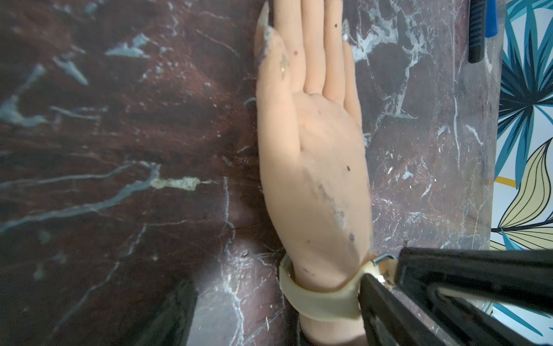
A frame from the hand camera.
- The watch @ x=320, y=302 sideways from the fingers: how far?
- Right by 2.2 centimetres.
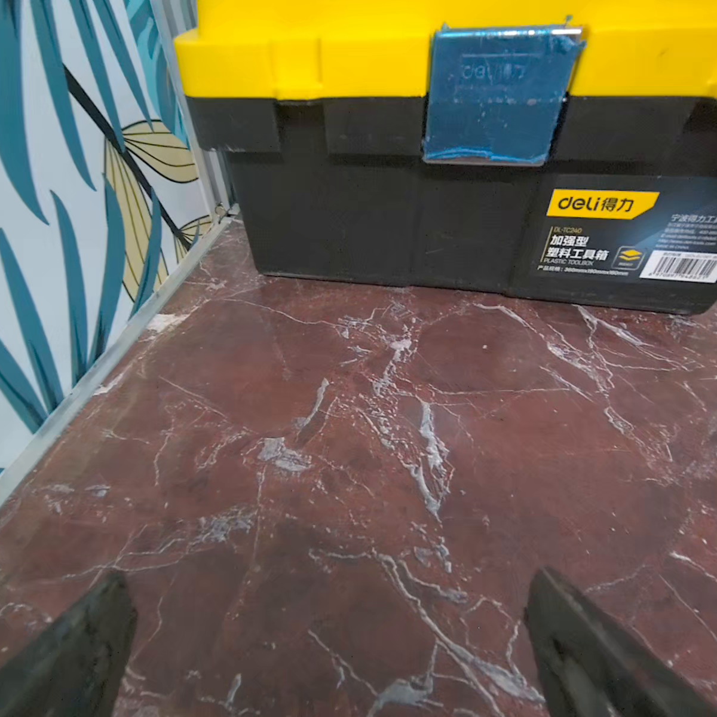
- The toolbox @ x=376, y=218 sideways from the fingers: how far?
- Right by 3.4 centimetres.
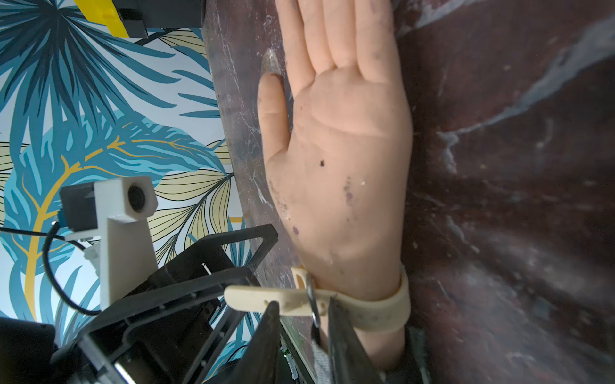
- The metal buckle @ x=310, y=299 sideways from the fingers: how far?
- Right by 0.3 centimetres.
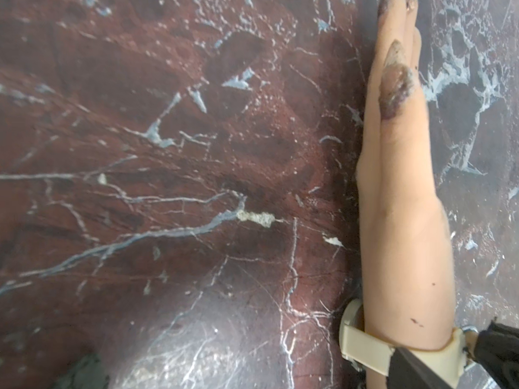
- The watch @ x=366, y=349 sideways from the fingers: how far?
- Right by 6.0 centimetres.
